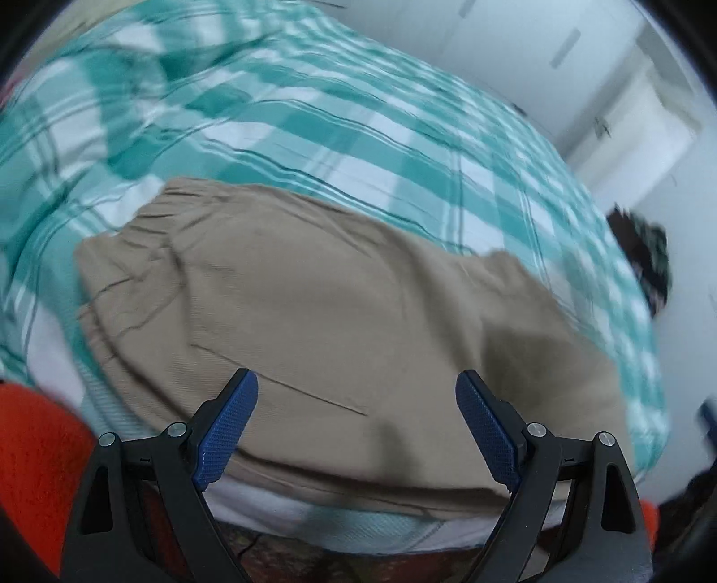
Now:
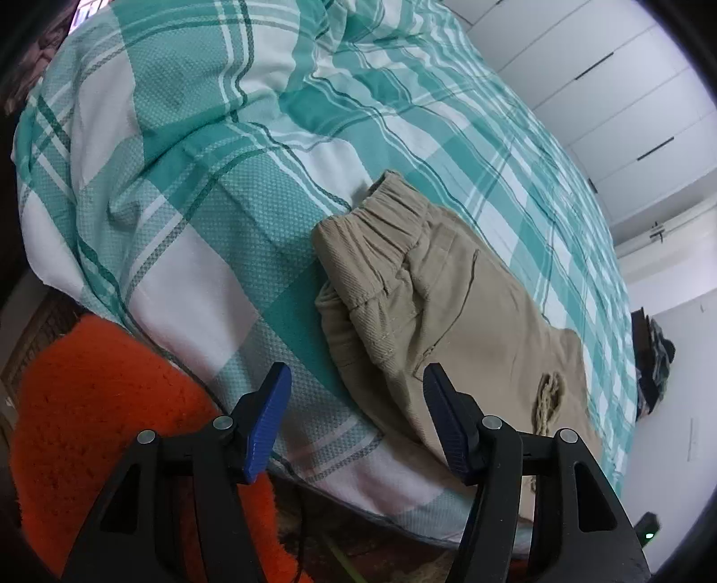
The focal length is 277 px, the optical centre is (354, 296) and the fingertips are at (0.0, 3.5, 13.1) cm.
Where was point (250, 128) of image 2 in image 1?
[66, 207]
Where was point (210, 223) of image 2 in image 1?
[45, 294]
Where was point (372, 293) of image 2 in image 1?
[103, 285]
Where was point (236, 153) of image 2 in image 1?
[49, 234]
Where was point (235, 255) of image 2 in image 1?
[58, 309]
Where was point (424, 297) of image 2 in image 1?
[182, 263]
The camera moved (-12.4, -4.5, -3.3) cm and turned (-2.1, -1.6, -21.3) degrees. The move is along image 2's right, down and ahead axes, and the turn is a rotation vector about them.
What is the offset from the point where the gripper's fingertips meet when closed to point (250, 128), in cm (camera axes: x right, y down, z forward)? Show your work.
Match in image 1: (66, 207)
Lens distortion: too large to triangulate
Depth by eye: about 16.0 cm
Right of the camera: about -7.4 cm
Down from the camera: about -12.0 cm
Offset = (right, down, depth) - fingertips = (-7.4, -12.0, 16.0) - (0.0, 3.5, 13.1) = (-7.4, -15.5, 2.9) cm
If I closed now, would that point be between the fingertips? no
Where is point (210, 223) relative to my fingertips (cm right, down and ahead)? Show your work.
Match in image 1: (45, 294)
Lens distortion: too large to triangulate
Depth by eye: about 13.7 cm
Right of the camera: about -8.1 cm
Down from the camera: about -4.1 cm
Offset = (right, down, depth) - fingertips = (-8.1, -4.1, 13.7) - (0.0, 3.5, 13.1) = (-8.1, -7.6, 0.6) cm
If I closed now, would that point be between the fingertips? no
